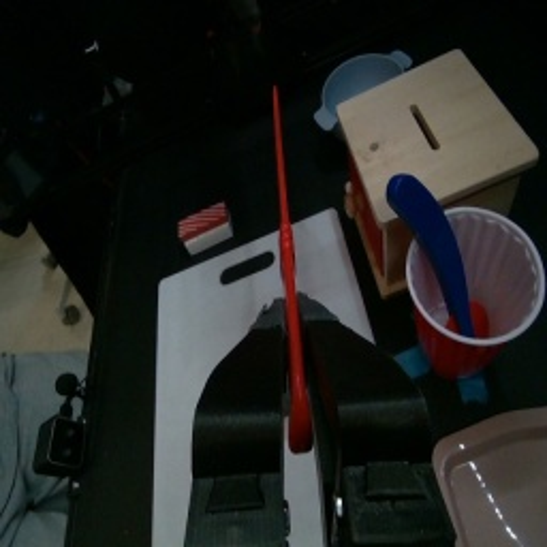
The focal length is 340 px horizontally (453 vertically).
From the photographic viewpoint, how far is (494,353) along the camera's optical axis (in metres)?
0.263

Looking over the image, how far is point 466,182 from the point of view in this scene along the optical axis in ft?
0.996

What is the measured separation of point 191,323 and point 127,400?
10.6 centimetres

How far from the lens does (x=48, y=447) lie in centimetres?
37.1

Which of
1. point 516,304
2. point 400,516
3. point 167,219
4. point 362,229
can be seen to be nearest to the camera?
point 400,516

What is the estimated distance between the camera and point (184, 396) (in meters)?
0.402

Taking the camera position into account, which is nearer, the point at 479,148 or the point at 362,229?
the point at 479,148

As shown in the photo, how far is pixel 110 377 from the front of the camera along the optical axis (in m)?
0.445

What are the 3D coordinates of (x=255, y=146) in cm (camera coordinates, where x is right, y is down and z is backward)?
(-3.4, -16.1, -57.3)

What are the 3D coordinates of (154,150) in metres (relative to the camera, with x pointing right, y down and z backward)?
(-0.233, -0.176, -0.647)

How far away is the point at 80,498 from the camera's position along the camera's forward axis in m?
0.385

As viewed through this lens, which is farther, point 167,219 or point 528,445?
point 167,219

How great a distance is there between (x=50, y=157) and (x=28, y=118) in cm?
8.2

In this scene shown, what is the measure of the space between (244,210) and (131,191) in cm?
24.1

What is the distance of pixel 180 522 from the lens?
342 millimetres

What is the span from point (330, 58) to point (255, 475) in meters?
0.638

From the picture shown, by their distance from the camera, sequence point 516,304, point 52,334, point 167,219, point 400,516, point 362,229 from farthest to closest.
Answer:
point 52,334 > point 167,219 > point 362,229 > point 516,304 > point 400,516

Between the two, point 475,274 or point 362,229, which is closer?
point 475,274

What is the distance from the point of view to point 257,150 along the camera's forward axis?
0.565 m

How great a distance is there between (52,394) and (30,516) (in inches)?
5.80

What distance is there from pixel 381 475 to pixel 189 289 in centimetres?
42.6

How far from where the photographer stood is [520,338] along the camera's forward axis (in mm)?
338

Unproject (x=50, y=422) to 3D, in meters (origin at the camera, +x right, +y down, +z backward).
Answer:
(-0.261, 0.131, -0.386)
